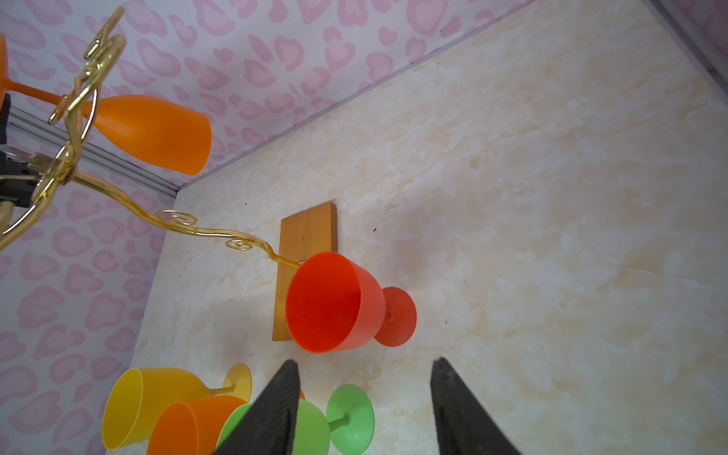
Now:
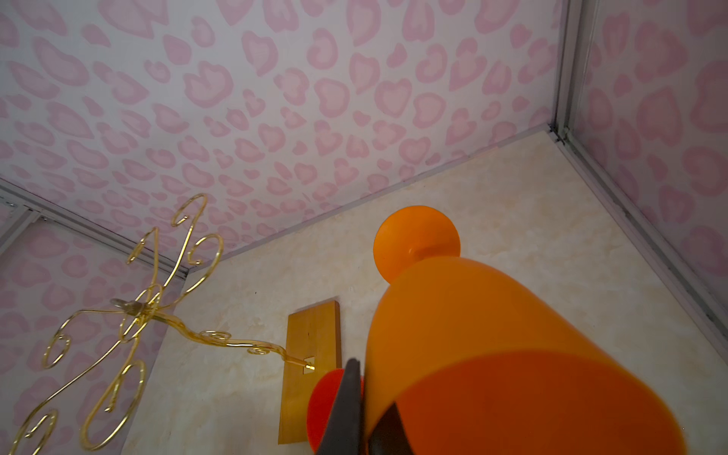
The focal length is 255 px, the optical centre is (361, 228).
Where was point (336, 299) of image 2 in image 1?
[332, 202]
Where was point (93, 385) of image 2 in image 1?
[96, 295]
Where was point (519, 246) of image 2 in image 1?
[556, 121]
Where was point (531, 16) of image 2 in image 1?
out of view
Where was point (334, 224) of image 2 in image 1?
[328, 122]
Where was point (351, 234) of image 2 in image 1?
[347, 131]
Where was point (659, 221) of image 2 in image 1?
out of view
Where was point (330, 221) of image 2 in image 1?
[324, 119]
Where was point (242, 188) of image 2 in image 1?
[216, 77]
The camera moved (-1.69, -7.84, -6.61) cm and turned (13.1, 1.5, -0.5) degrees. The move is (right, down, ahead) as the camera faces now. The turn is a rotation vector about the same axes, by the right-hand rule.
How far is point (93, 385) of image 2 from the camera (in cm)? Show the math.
In image 1: (96, 295)
Lens distortion: small, but non-square pixels can throw off triangulation
Depth by eye ≈ 66.6 cm
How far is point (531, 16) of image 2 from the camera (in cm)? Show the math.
In image 1: out of view, so can't triangulate
Depth by eye ≈ 41.0 cm
